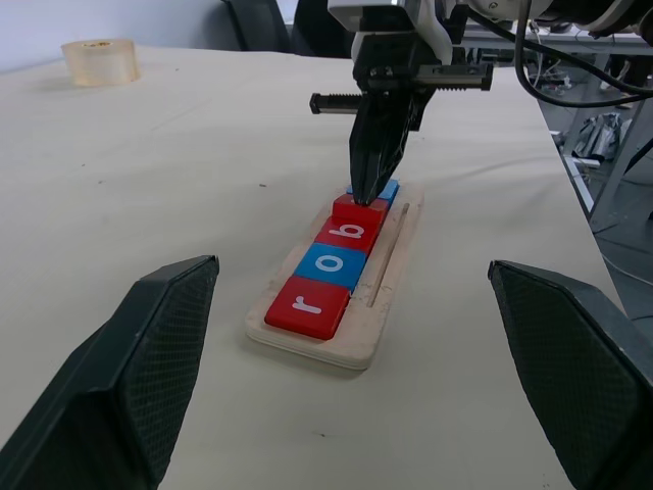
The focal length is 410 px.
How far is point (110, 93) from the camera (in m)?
0.527
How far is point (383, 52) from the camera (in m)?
0.237
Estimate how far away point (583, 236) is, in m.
0.257
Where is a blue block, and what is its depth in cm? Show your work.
Position in the image: (330, 264)
Edge pixels: (304, 256), (360, 272)
Span in the image = sqrt((360 - 304)**2 + (272 - 256)**2) = 58 px
True span ~ 3.1 cm
Distance = focal length * true span / span in the image = 410 * 3.1 / 58 = 21.9 cm
